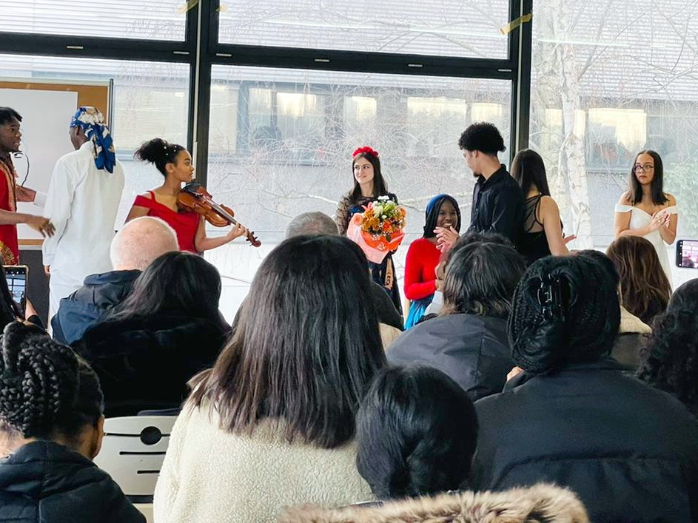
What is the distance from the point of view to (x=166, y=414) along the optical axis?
2.74 meters

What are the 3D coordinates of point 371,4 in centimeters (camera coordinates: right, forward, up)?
(16, 734, 182)

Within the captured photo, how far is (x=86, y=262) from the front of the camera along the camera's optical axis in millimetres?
5874

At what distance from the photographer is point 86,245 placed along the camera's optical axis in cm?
585

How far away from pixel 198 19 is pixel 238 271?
68.5 inches

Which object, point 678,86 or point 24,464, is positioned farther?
point 678,86

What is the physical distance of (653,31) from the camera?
304 inches

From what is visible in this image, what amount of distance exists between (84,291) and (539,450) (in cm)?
195

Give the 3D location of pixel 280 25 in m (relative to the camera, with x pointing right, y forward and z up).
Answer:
(-0.47, 7.21, 1.64)

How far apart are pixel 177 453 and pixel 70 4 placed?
5607 mm

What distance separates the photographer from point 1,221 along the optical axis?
5621 millimetres

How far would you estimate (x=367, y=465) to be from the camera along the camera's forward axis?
4.88 ft

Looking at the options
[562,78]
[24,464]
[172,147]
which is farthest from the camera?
[562,78]

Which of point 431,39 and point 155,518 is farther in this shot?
point 431,39

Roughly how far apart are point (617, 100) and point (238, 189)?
290 centimetres

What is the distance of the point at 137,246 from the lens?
3.70m

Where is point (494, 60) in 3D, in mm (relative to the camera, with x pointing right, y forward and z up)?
(1056, 7461, 1459)

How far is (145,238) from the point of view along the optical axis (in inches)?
146

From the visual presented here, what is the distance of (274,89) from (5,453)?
564 cm

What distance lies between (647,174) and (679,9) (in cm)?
162

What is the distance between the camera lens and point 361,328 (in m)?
1.88

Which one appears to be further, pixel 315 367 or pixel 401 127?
pixel 401 127

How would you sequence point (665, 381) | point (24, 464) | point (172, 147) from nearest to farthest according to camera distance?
point (24, 464) → point (665, 381) → point (172, 147)
